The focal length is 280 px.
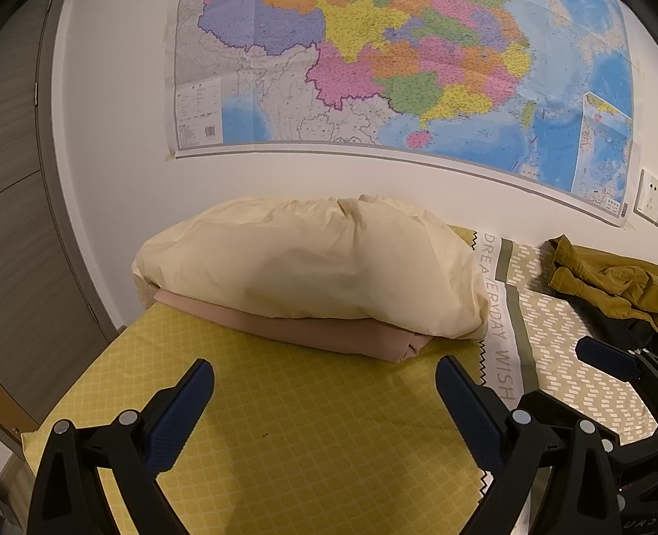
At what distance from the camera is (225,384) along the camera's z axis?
0.668ft

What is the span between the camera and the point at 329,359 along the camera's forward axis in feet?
0.766

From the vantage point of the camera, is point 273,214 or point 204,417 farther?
point 273,214

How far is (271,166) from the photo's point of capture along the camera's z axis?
1.501 ft

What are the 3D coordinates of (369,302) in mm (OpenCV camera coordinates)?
(33, 29, 223)

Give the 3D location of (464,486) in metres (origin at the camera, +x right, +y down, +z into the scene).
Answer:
(0.091, 0.143, 0.122)

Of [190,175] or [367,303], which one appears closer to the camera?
[367,303]

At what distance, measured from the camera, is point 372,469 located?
0.143 m

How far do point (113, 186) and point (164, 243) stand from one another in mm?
576

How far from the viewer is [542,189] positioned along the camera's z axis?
322mm

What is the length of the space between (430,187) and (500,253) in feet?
0.510

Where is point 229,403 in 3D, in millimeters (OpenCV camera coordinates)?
(-78, 107, 188)

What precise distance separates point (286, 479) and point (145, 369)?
168 mm

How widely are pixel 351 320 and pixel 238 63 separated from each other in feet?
1.544

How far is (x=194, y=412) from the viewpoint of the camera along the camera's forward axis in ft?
0.265

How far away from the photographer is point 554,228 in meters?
0.339

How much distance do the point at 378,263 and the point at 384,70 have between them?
0.302 m

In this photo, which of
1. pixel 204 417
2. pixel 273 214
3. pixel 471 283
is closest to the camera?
pixel 204 417

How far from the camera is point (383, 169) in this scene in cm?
40.2

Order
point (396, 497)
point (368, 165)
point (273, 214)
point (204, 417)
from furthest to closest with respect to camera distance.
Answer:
point (368, 165), point (273, 214), point (204, 417), point (396, 497)

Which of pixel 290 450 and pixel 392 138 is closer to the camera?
pixel 290 450

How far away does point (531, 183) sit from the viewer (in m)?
0.325

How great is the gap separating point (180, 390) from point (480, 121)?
441mm
